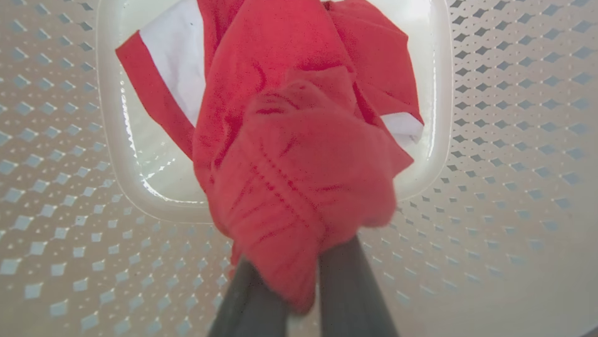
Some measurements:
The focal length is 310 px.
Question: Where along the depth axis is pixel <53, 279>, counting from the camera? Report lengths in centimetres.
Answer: roughly 14.3 centimetres

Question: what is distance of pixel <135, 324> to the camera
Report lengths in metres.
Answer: roughly 0.149 metres

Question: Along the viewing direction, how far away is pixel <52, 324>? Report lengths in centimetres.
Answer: roughly 13.0 centimetres

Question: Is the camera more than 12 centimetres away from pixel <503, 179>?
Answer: yes

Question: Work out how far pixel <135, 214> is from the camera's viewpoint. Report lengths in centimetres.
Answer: roughly 20.9 centimetres

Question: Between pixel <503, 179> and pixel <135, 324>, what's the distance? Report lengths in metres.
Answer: roughly 0.235 metres

